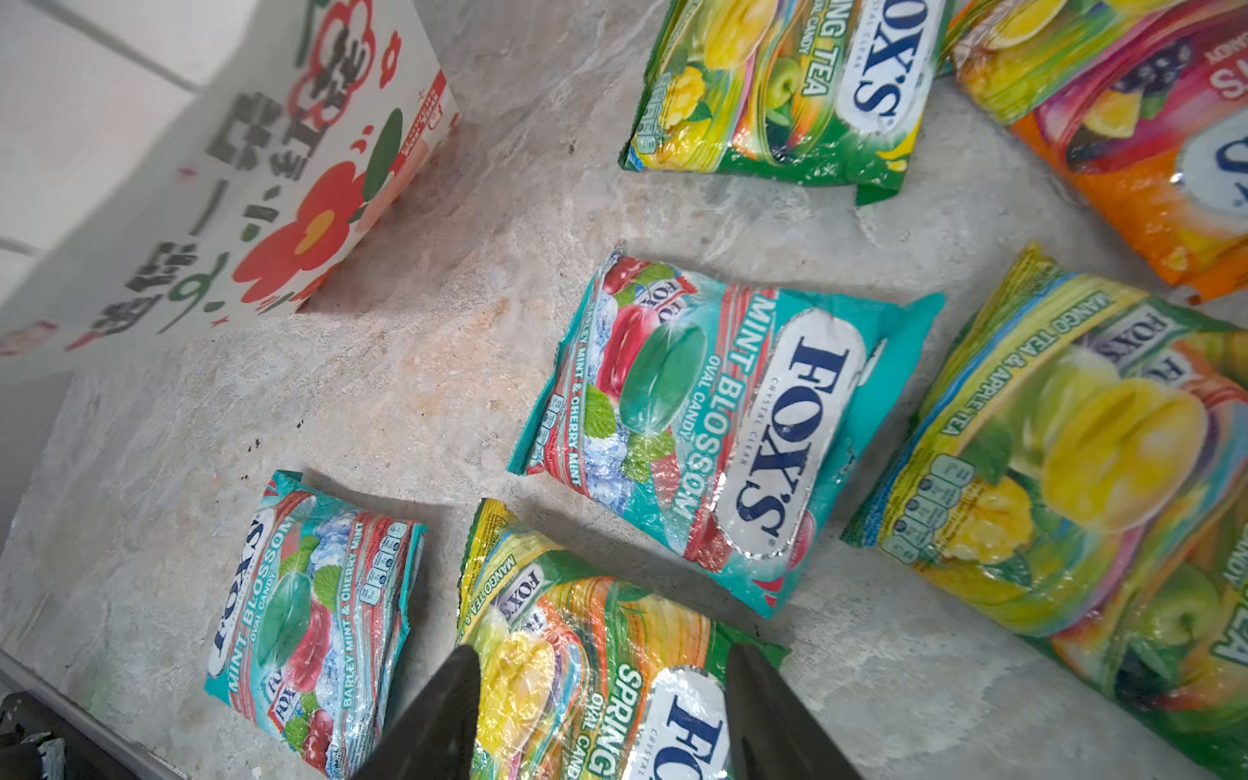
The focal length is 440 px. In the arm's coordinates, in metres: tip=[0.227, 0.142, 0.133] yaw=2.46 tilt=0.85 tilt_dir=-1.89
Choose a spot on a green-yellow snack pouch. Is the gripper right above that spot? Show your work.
Green-yellow snack pouch: at (1059, 496)
Where the gripper would land: (685, 621)
Error right in the image ≈ 0.128 m
Error up in the image ≈ 0.041 m
Image right, in the arm's axes = (cos(yaw), sin(yaw)) = (cos(2.46), sin(2.46)) = (-0.777, 0.630)
Image up, in the arm's axes = (-sin(yaw), cos(yaw)) = (-0.630, -0.777)
Move = error right × image right + error up × image up = 0.128 × (-0.777, 0.630) + 0.041 × (-0.630, -0.777) = (-0.125, 0.049) m
New position = tip + move = (0.227, 0.142) + (-0.125, 0.049) = (0.102, 0.191) m
Length of the move = √((-0.125)² + 0.049²) = 0.134 m
Lined up (within 0.02 m)? 0.134 ≥ 0.02, so no
